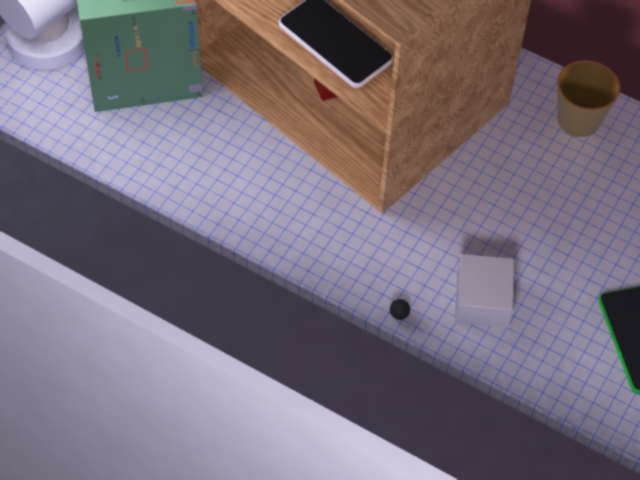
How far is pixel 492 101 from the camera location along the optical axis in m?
2.19

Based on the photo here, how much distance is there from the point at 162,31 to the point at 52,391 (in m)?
0.52

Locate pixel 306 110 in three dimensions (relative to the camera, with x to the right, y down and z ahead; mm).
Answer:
(-20, -189, 2225)

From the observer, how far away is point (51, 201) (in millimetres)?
3230

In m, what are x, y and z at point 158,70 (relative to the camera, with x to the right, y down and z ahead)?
(-0.230, -0.242, 2.170)

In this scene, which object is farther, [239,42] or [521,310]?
[239,42]

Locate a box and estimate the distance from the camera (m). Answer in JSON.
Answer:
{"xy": [484, 290], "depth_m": 2.019}

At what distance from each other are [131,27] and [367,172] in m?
0.39

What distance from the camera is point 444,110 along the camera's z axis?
207.1 centimetres

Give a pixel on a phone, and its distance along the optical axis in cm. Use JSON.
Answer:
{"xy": [336, 41], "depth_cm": 205.1}

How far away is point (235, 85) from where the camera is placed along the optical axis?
224.6cm

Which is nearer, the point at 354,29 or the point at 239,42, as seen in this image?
the point at 354,29

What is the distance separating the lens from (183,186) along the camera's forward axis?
2155 mm

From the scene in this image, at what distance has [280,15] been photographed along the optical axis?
6.837 ft

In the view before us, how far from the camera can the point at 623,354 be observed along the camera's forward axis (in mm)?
2019

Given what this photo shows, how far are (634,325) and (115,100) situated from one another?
0.80 m

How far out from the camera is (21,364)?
2.02 metres

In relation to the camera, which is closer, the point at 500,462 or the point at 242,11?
the point at 242,11

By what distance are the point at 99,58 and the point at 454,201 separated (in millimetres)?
537
